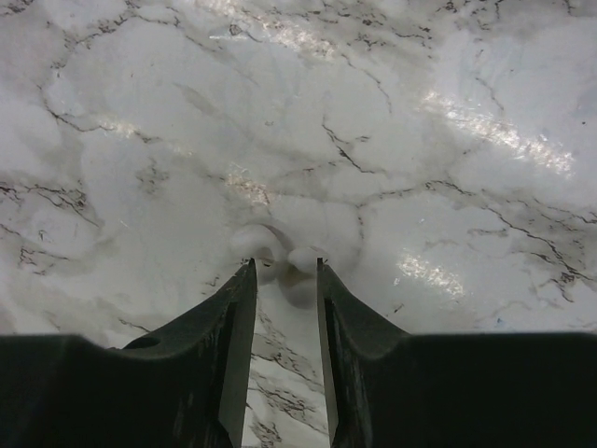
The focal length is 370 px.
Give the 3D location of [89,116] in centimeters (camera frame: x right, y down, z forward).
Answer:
(-9.5, -4.9, 16.2)

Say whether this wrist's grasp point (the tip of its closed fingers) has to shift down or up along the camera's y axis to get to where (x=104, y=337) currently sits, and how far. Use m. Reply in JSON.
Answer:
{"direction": "down", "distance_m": 0.041}

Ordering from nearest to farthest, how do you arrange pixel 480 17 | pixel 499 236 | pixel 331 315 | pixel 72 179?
pixel 331 315 → pixel 480 17 → pixel 499 236 → pixel 72 179

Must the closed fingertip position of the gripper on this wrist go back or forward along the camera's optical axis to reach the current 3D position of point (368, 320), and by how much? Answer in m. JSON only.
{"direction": "back", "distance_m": 0.060}

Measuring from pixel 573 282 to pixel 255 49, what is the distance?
0.16 m

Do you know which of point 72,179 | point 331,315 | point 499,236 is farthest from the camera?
point 72,179

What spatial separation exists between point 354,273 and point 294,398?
0.08 meters

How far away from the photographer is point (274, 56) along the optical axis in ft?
0.47

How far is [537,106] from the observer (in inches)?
5.37

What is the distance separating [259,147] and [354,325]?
9.5cm

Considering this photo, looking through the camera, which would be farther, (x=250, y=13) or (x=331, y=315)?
(x=250, y=13)

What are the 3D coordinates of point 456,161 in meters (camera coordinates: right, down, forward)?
(0.062, -0.026, 0.146)

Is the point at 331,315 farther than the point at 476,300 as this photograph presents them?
No

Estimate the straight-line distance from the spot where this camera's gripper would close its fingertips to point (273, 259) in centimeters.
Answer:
2.0

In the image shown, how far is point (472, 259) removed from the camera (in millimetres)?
157

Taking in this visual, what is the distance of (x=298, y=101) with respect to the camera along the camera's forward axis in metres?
0.15

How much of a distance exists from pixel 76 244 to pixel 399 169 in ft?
0.53

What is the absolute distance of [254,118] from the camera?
15.2cm

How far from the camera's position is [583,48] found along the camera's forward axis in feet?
0.42

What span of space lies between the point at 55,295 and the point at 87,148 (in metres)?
0.08

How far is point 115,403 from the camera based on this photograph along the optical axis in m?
0.04

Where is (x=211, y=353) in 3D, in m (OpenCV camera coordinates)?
(-0.019, 0.027, 0.077)

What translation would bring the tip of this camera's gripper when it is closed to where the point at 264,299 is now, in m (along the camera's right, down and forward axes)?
(-0.011, 0.015, 0.027)

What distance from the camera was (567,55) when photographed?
13.0 centimetres

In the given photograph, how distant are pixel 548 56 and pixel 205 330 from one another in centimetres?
14.8

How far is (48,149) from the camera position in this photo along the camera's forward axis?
17.0cm
